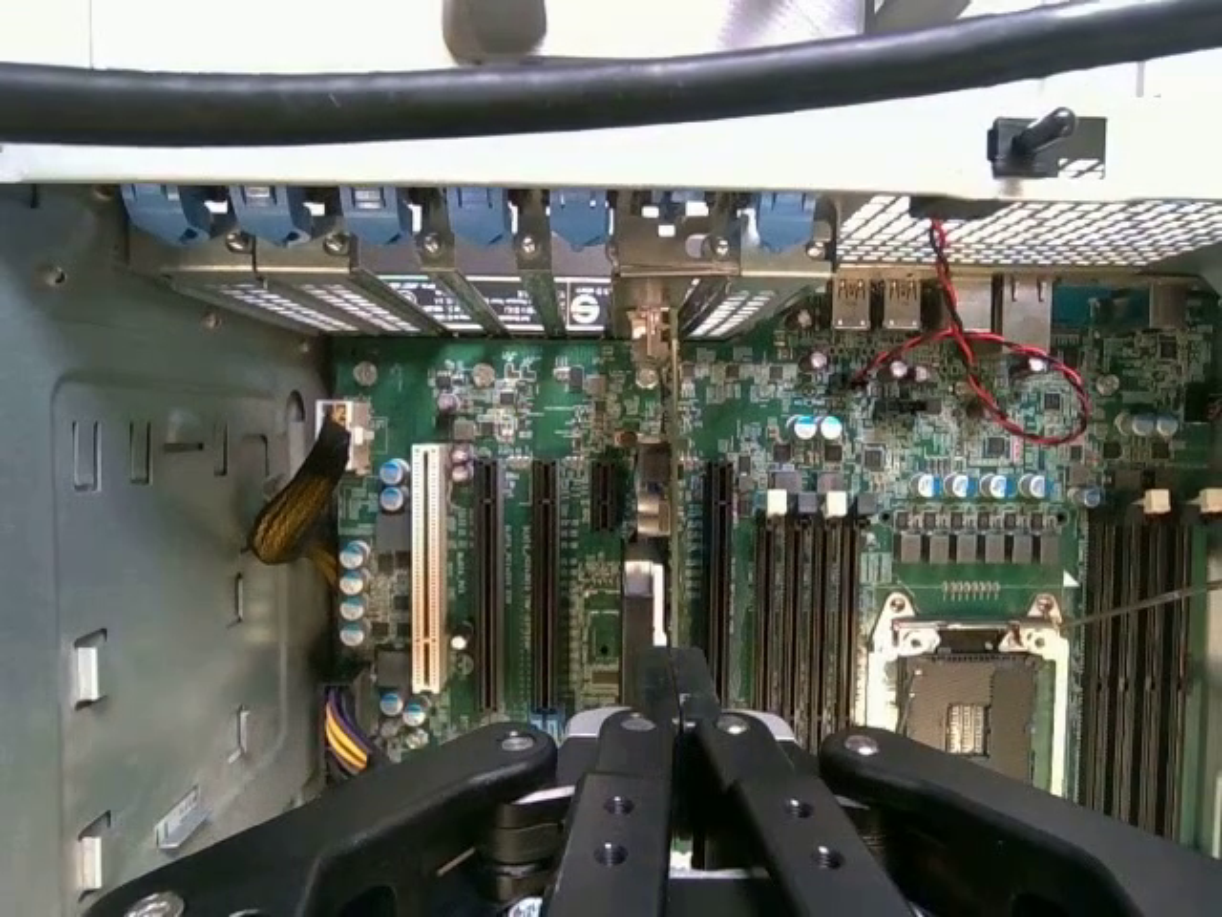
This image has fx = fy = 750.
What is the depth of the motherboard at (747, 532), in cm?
27.7
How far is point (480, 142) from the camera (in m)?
0.114
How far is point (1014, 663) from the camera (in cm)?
27.6
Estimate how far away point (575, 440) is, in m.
0.270
